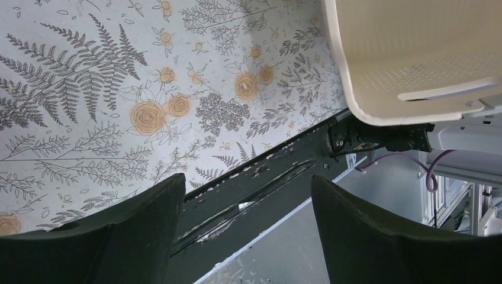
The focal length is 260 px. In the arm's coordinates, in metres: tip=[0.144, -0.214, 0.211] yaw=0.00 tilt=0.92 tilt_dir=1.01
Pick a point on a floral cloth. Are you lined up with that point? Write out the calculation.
Floral cloth: pixel (157, 88)
Where the gripper would land if lowered straight down: (155, 141)
Gap right in the picture ≈ 0.004 m
Gap up in the picture ≈ 0.065 m
Picture right, in the arm's axes = (cos(yaw), sin(yaw)) = (cos(0.00), sin(0.00)) = (1.000, 0.000)
Picture up, in the arm's axes = (-sin(yaw), cos(yaw)) = (0.000, 1.000)
Move = gap right × picture right + gap up × picture up = 0.004 × (1.000, 0.000) + 0.065 × (0.000, 1.000) = (0.004, 0.065) m
Target = tip + move = (0.144, -0.214) + (0.004, 0.065) = (0.148, -0.149) m
Distance to move = √(0.004² + 0.065²) = 0.065 m
Lined up (within 0.02 m)? 0.065 ≥ 0.02, so no
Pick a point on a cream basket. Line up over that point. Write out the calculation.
Cream basket: pixel (417, 47)
Where the gripper would land if lowered straight down: (155, 141)
Gap right in the picture ≈ 0.320 m
Gap up in the picture ≈ 0.128 m
Picture right, in the arm's axes = (cos(yaw), sin(yaw)) = (cos(0.00), sin(0.00)) = (1.000, 0.000)
Picture up, in the arm's axes = (-sin(yaw), cos(yaw)) = (0.000, 1.000)
Move = gap right × picture right + gap up × picture up = 0.320 × (1.000, 0.000) + 0.128 × (0.000, 1.000) = (0.320, 0.128) m
Target = tip + move = (0.144, -0.214) + (0.320, 0.128) = (0.464, -0.086) m
Distance to move = √(0.320² + 0.128²) = 0.345 m
Lined up to begin with (within 0.02 m)? 0.345 ≥ 0.02, so no
